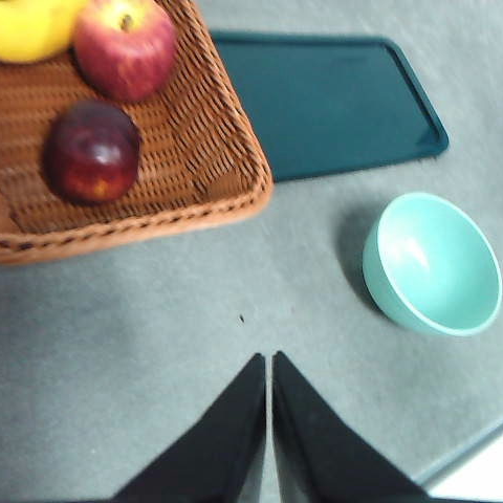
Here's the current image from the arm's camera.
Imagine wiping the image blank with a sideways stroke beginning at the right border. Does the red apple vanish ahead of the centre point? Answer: No.
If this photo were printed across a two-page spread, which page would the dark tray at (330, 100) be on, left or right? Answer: Right.
